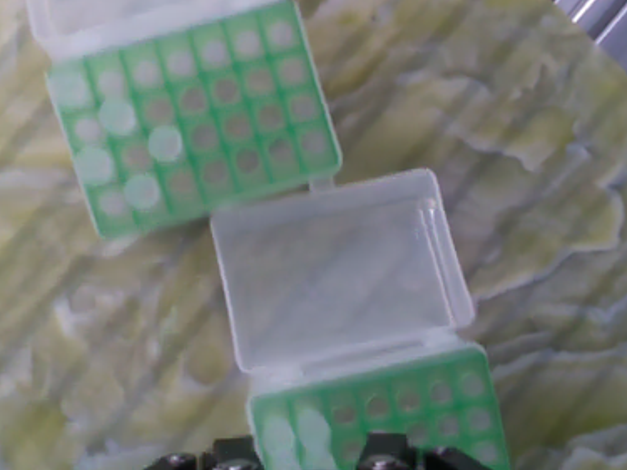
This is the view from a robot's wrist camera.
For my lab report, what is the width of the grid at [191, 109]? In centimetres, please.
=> 8.3 cm
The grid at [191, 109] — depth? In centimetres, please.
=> 35.9 cm
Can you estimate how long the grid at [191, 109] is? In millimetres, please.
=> 120 mm
